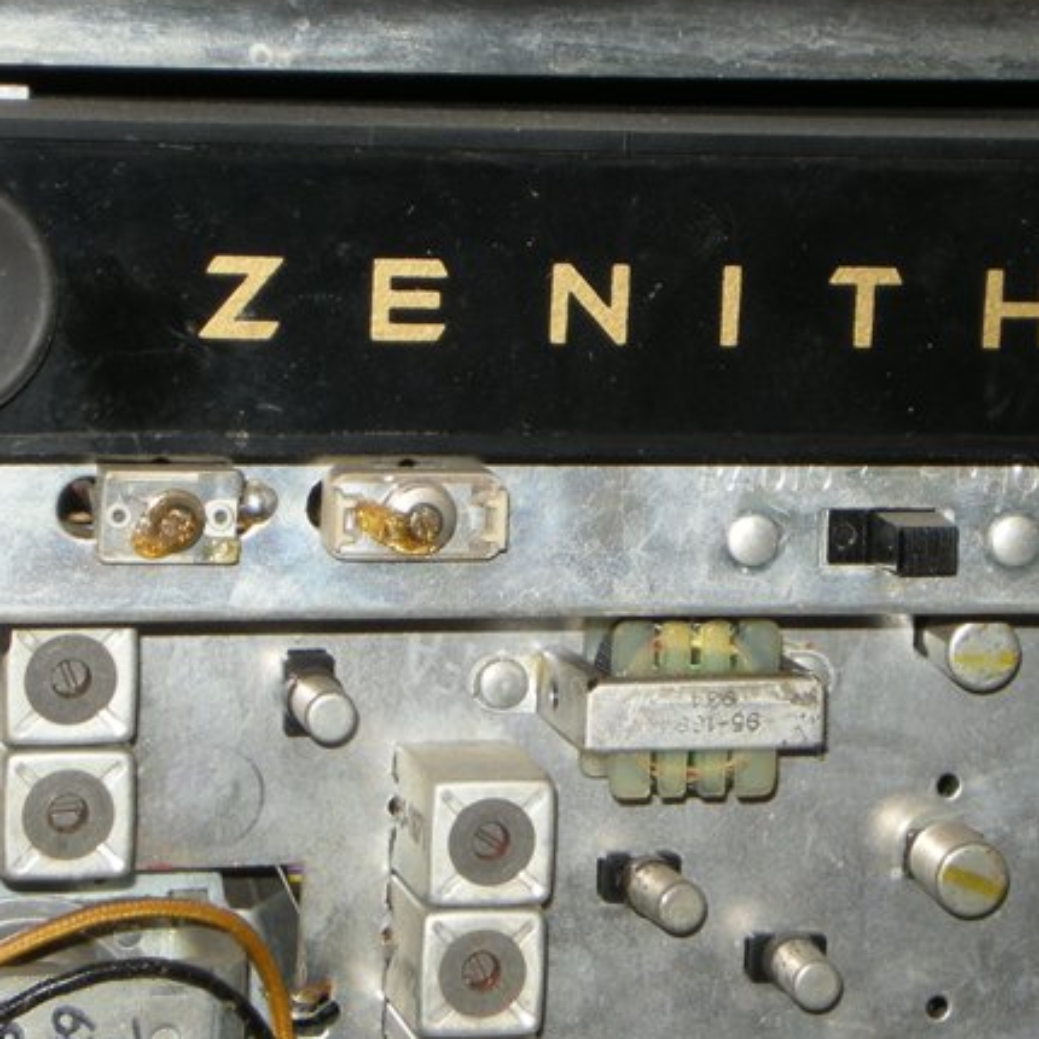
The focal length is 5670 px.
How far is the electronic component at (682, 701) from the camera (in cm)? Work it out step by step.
Edges: (539, 711), (827, 711)
Real size ≈ 3.1 cm
Apparent size = 827 - 539 = 288 px
Depth = focal length * real size / apparent size = 5670 * 3.1 / 288 = 61.0 cm
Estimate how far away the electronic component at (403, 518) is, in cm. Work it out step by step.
Edges: (318, 512), (510, 512)
Real size ≈ 2.1 cm
Apparent size = 510 - 318 = 192 px
Depth = focal length * real size / apparent size = 5670 * 2.1 / 192 = 62.0 cm
